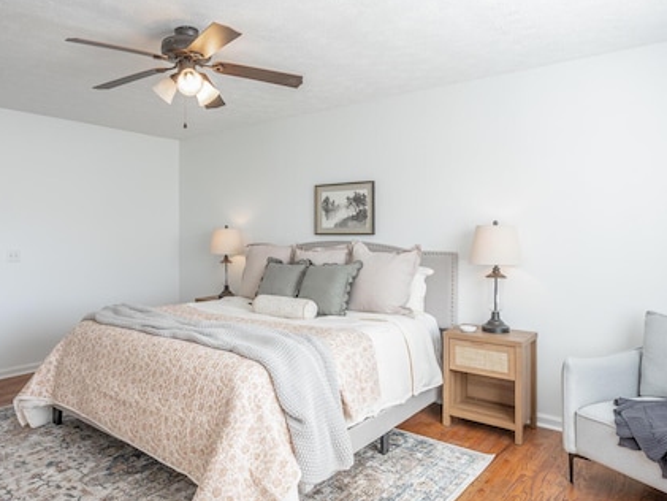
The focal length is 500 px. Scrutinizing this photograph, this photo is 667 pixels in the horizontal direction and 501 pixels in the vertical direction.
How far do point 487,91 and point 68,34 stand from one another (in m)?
2.84

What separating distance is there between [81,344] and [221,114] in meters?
2.51

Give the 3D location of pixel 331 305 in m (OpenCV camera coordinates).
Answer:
(-0.03, 0.38, 3.51)

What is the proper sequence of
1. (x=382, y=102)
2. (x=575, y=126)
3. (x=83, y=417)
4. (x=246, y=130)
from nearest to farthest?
1. (x=83, y=417)
2. (x=575, y=126)
3. (x=382, y=102)
4. (x=246, y=130)

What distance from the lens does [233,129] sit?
518cm

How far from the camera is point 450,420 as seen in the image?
12.0ft

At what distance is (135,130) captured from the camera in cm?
515

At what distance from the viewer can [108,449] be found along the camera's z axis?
114 inches

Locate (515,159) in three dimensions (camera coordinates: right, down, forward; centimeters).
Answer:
(126, -65, 366)

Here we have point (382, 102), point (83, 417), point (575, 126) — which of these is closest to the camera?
point (83, 417)

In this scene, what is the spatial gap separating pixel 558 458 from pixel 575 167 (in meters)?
1.81

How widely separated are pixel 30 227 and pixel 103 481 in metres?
2.87

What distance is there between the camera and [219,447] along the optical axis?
208 centimetres

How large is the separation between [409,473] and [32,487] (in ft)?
6.55

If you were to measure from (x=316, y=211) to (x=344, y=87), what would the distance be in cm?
121

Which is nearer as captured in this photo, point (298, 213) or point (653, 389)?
point (653, 389)

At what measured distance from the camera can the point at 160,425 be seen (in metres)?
2.42

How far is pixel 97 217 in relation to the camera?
4961mm

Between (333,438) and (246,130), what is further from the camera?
(246,130)

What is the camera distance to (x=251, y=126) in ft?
16.5

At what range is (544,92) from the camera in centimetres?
353

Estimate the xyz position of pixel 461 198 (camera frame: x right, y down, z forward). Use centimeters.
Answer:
(95, -40, 388)

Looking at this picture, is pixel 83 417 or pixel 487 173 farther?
pixel 487 173
